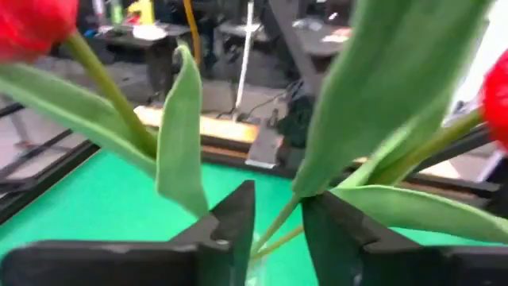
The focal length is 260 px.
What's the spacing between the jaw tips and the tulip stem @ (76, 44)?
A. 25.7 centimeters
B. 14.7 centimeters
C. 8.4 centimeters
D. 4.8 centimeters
C.
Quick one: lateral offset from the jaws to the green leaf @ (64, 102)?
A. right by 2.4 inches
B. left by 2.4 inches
B.
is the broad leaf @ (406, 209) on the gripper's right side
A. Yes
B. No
A.
